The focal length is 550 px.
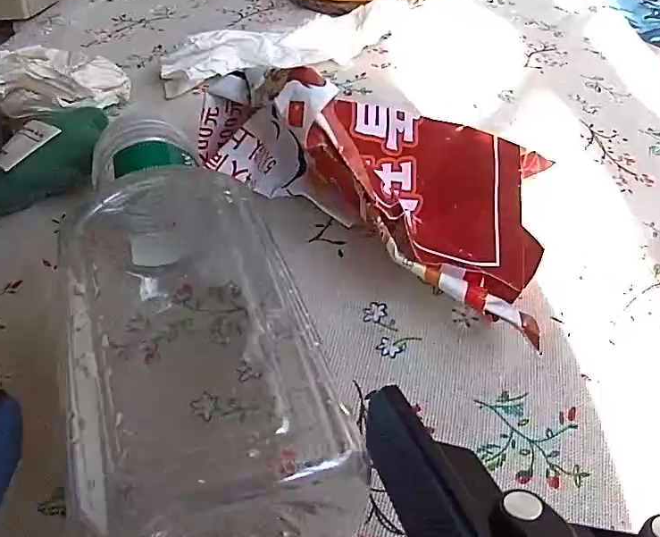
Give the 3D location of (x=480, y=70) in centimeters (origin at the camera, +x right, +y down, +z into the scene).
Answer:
(9.7, -11.8, 31.4)

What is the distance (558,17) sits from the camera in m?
0.39

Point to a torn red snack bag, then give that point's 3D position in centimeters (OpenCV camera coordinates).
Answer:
(419, 186), at (3.1, -2.7, 18.4)

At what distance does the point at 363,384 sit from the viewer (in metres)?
0.17

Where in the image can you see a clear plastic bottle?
(196, 364)

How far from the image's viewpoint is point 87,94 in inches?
9.50

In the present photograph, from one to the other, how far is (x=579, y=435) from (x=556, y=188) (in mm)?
122

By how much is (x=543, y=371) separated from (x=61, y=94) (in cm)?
24.0

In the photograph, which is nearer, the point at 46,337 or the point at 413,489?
the point at 413,489

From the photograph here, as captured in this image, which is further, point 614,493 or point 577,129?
point 577,129

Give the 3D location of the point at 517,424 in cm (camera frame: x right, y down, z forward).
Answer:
(5.9, 4.6, 15.7)

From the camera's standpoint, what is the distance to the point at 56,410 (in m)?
0.15

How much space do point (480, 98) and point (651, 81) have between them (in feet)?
0.52

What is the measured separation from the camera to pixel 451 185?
183mm

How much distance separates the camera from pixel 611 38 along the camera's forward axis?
36.8 cm

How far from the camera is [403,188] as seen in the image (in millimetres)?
183

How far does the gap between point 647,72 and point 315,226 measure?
0.30m

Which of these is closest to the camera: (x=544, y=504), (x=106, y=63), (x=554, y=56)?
(x=544, y=504)

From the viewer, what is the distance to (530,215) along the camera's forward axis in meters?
0.22
